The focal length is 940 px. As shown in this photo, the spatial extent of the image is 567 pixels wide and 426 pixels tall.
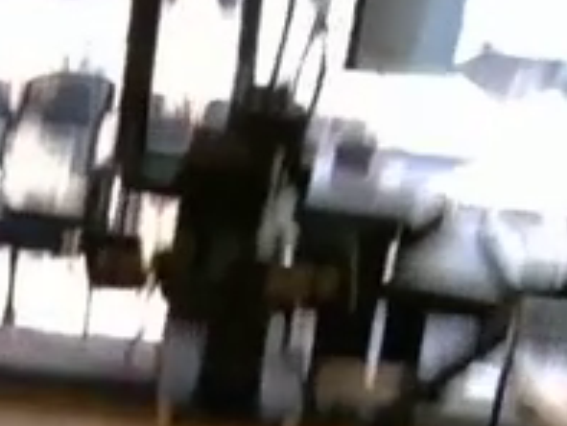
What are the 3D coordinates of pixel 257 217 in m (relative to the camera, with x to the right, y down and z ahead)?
(-0.019, 0.004, 0.627)

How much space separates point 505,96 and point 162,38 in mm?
2414

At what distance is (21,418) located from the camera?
0.736 meters

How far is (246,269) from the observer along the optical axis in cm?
60.2

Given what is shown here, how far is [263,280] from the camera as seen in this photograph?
0.612 metres

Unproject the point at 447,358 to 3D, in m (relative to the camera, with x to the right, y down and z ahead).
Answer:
(0.137, 0.124, 0.796)

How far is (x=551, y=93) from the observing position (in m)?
3.535

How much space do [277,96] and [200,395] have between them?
0.275m

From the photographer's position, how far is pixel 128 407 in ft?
2.608

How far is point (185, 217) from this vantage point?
0.630 metres

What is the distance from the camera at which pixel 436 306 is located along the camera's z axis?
1.148m

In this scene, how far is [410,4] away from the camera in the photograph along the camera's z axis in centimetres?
129.4

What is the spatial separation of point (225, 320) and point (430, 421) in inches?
11.46

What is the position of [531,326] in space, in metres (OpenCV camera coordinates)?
(0.202, 0.095, 0.782)

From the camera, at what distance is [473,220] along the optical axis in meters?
1.562
